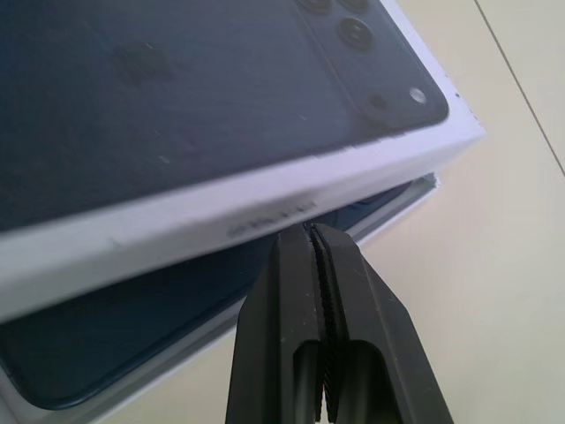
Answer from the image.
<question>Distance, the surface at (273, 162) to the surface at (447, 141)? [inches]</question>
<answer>About 2.9 inches</answer>
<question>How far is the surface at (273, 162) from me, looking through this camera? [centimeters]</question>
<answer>About 9.3 centimeters</answer>
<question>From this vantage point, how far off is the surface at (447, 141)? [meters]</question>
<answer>About 0.127 meters</answer>
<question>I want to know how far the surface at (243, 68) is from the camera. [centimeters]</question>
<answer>About 10.0 centimeters</answer>
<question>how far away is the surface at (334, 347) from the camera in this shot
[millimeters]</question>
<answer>About 61 millimeters</answer>
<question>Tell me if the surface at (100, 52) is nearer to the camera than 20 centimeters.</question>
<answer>Yes</answer>
